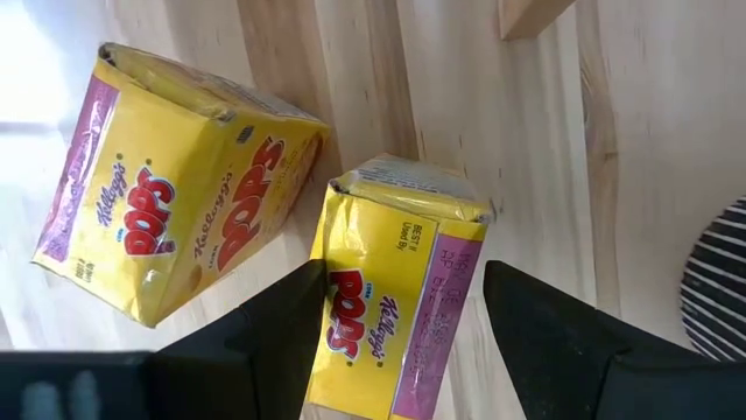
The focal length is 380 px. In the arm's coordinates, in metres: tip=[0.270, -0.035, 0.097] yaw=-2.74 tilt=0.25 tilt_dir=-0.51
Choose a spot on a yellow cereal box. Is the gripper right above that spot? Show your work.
Yellow cereal box: pixel (192, 151)
Going straight down, the gripper lands at: (410, 278)
Gap right in the picture ~ -0.057 m
Gap up in the picture ~ 0.037 m
Picture right, in the arm's axes = (cos(yaw), sin(yaw)) = (cos(-2.74), sin(-2.74)) = (-0.920, -0.391)
Picture up, in the arm's axes = (-sin(yaw), cos(yaw)) = (0.391, -0.920)
Move = gap right * picture right + gap up * picture up = -0.057 * (-0.920, -0.391) + 0.037 * (0.391, -0.920) = (0.067, -0.012) m
New position = tip + move = (0.270, -0.035) + (0.067, -0.012) = (0.337, -0.047) m
Distance to move = sqrt(0.067**2 + (-0.012)**2) = 0.068 m
Lined up (within 0.02 m)? 0.068 >= 0.02, so no
